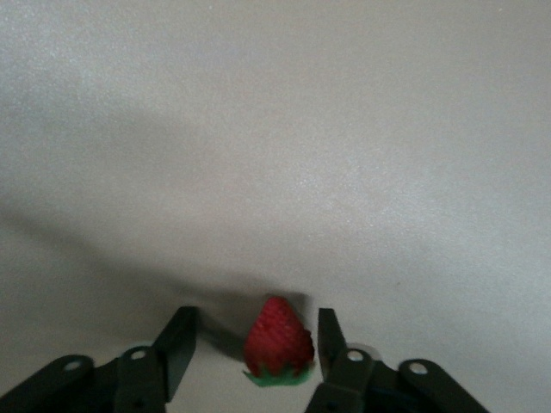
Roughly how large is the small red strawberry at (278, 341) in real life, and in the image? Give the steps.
Physical size ≈ 3.5 cm
Endpoints: (277, 297), (279, 384)
Size in pixels = √((279 - 277)² + (384 - 297)²) = 87 px
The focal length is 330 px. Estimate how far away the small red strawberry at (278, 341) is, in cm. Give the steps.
Distance from the camera = focal length × physical size / size in pixels = 330 × 3.5 / 87 = 13.3 cm
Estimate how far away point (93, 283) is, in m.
0.137
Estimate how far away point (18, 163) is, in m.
0.127
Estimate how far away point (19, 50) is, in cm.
12.3
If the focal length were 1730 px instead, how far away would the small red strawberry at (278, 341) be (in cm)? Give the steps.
Distance from the camera = focal length × physical size / size in pixels = 1730 × 3.5 / 87 = 69.6 cm
